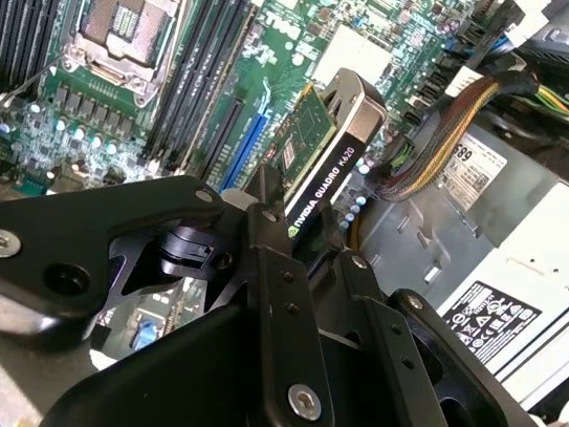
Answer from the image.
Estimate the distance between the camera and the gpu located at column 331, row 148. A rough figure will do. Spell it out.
thirteen centimetres
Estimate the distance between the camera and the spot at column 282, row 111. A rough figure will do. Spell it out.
thirty-three centimetres
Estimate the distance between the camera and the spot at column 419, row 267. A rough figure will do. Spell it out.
twenty-seven centimetres
